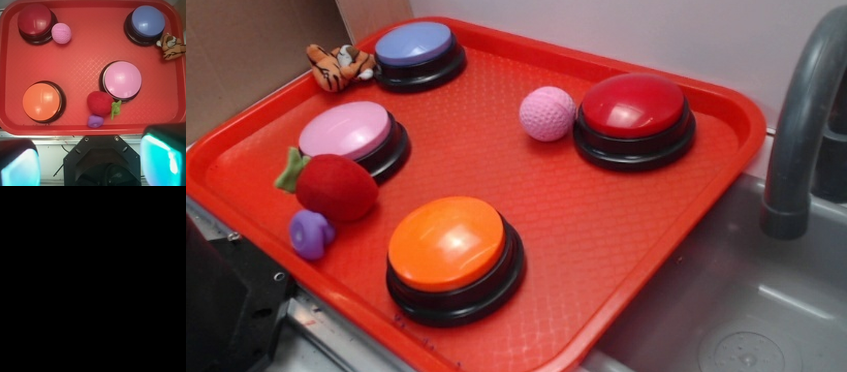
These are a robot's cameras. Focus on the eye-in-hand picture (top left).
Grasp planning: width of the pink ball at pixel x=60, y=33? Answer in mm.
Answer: approximately 38 millimetres
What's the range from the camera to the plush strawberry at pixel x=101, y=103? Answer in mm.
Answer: approximately 253 millimetres
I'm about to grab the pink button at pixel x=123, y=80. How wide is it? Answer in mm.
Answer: approximately 76 millimetres
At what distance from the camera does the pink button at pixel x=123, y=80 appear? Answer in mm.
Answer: approximately 261 millimetres
